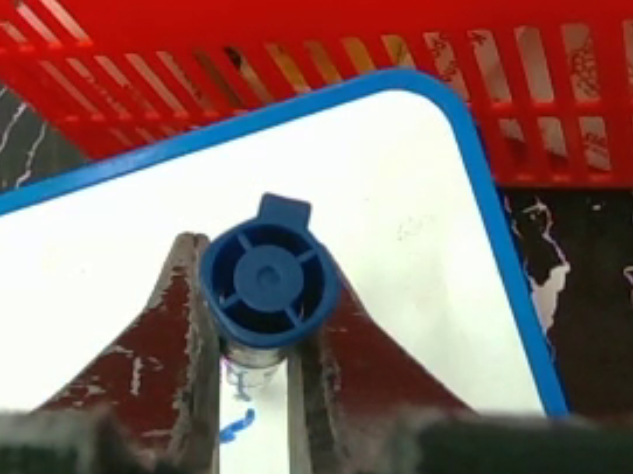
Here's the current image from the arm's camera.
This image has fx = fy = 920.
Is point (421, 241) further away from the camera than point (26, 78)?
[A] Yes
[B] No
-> [B]
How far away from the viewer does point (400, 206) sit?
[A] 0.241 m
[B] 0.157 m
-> [A]
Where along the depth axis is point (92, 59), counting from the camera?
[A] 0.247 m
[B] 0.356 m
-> [B]
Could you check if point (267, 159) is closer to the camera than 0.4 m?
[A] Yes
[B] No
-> [A]
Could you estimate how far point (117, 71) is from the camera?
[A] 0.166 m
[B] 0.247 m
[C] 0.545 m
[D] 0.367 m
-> [D]
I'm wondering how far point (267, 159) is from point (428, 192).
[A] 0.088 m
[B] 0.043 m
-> [B]
